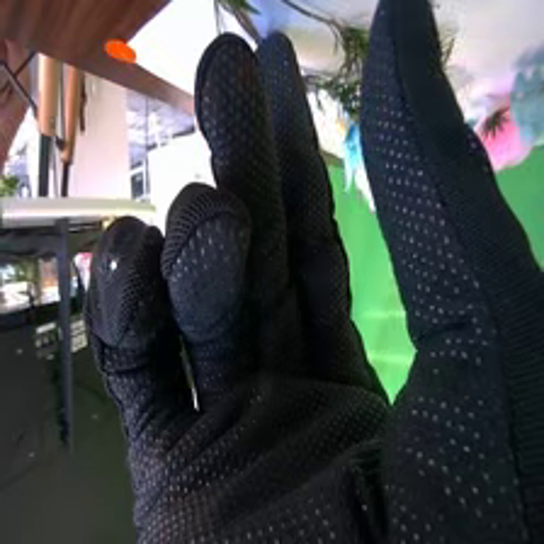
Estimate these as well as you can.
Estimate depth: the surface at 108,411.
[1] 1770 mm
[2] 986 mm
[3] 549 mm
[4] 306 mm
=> 3
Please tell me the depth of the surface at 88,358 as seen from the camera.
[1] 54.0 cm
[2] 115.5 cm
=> 1
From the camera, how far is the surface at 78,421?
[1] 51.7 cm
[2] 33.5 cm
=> 1
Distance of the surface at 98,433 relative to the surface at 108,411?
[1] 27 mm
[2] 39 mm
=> 1
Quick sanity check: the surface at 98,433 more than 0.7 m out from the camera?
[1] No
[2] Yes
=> 1
